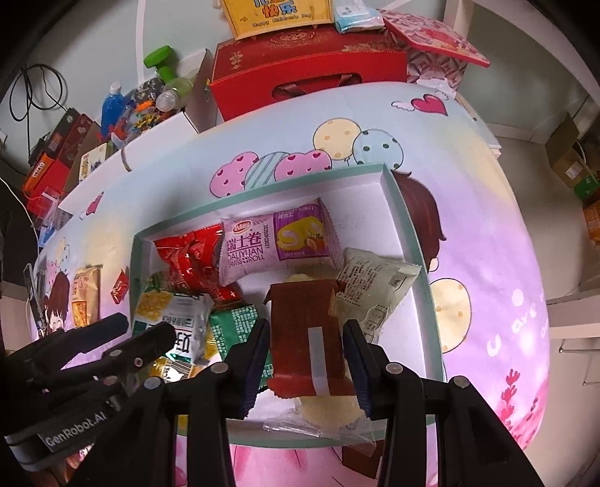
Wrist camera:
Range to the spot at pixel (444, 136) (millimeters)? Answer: about 208 millimeters
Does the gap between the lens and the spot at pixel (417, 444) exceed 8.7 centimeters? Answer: no
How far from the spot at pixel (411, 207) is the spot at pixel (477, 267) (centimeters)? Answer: about 8.8 centimeters
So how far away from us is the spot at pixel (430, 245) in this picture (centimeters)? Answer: about 18.6 centimeters
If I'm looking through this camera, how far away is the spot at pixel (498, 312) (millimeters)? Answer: about 161 millimeters
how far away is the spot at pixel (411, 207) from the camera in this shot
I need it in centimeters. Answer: about 19.6 centimeters
